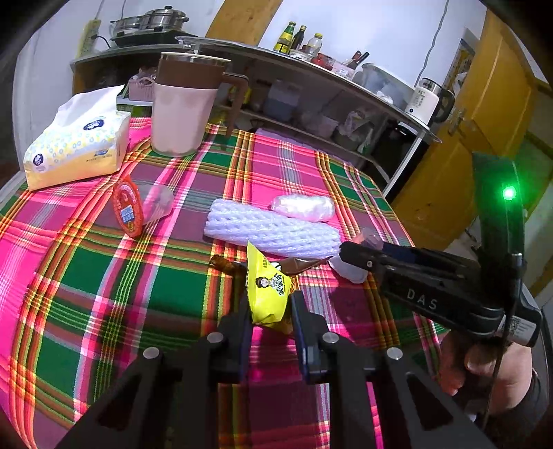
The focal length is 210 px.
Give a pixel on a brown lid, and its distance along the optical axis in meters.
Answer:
(189, 73), 0.163 meters

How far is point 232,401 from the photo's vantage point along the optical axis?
0.310 ft

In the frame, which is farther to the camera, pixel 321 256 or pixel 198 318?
pixel 321 256

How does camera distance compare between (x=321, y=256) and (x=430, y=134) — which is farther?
(x=430, y=134)

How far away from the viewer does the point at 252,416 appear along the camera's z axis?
3.57 inches

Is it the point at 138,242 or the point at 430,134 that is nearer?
the point at 138,242

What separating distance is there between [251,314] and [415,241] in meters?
1.49

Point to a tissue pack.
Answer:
(78, 142)

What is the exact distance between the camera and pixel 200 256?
0.16 m

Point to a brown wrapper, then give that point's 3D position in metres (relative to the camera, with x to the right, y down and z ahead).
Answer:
(297, 264), at (0.018, 0.018, 0.160)

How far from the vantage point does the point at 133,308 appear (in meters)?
0.11

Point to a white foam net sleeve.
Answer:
(273, 233)

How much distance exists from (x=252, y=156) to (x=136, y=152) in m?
0.17

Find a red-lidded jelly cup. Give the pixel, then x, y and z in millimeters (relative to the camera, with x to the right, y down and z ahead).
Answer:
[130, 211], at (-107, -22, 130)

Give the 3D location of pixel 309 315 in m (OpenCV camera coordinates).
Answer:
(0.017, 0.035, 0.096)

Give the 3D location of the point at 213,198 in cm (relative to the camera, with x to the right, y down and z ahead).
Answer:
(-6.2, -4.4, 20.7)

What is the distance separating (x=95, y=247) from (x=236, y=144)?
0.26m

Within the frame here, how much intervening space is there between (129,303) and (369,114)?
1.13m

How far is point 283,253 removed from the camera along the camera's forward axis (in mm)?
172

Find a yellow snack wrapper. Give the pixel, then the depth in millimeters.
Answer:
(268, 290), 116 millimeters

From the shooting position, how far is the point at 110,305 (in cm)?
10.3

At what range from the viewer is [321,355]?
0.236 feet

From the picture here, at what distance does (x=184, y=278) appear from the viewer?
0.14 m
